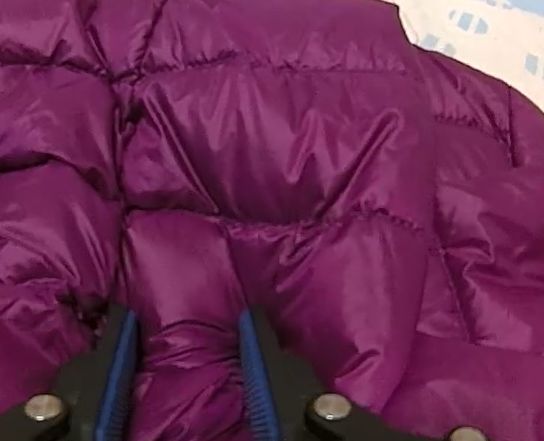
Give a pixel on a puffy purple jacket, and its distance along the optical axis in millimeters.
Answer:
(274,173), 124 millimeters

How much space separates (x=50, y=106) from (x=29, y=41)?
34 mm

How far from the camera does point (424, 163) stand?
0.418 feet

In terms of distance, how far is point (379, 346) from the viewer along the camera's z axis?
0.100 meters

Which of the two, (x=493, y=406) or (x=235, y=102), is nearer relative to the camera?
(x=493, y=406)

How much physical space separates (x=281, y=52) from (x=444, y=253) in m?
0.080

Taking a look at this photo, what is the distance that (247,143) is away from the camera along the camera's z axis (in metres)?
0.125

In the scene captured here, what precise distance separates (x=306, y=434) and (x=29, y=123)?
11.7 cm

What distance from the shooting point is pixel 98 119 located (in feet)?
0.436

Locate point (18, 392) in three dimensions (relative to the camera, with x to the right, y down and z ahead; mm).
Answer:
(-54, 39, 86)

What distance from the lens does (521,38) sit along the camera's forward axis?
0.255 m

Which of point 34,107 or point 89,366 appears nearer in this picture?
point 89,366

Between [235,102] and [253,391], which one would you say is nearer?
[253,391]

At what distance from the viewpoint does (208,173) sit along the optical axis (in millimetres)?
128

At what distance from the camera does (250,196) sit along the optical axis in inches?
5.00

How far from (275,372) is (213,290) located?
37mm

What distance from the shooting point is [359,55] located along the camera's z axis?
0.143 meters

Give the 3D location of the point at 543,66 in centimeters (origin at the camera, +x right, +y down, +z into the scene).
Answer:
(16.9, -8.9, 23.5)
